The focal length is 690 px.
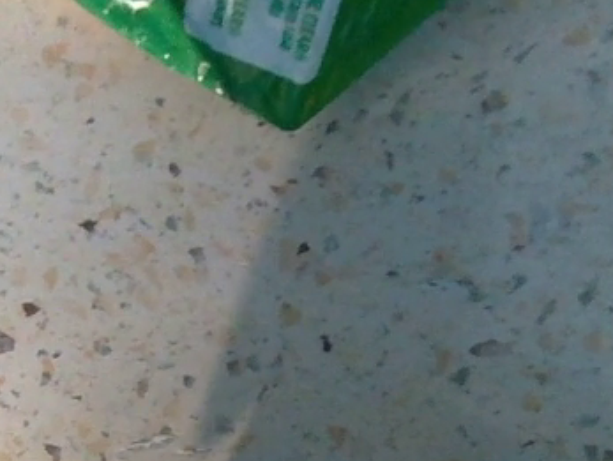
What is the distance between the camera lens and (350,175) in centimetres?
8.9

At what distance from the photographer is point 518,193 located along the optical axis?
87mm

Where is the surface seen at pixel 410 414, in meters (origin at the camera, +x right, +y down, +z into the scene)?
(0.014, 0.024, 0.090)

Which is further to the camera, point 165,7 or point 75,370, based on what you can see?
point 75,370

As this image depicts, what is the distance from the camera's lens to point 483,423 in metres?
0.089

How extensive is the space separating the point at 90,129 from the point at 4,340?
0.104 ft

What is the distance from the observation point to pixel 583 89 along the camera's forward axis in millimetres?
86

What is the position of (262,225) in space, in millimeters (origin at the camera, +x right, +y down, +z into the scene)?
(-6, -1, 90)

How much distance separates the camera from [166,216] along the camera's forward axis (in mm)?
91

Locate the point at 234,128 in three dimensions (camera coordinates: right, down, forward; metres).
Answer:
(-0.009, -0.013, 0.090)

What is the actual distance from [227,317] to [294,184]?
20 millimetres

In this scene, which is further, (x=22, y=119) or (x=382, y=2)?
(x=22, y=119)

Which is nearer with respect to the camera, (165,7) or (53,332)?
(165,7)

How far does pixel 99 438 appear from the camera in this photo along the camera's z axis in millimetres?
94

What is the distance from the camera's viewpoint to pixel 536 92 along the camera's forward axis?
0.285 ft

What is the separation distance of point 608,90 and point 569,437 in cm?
4.3

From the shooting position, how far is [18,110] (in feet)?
0.303

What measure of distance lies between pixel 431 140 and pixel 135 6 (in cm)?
3.8

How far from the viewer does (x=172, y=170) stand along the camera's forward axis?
0.298 ft
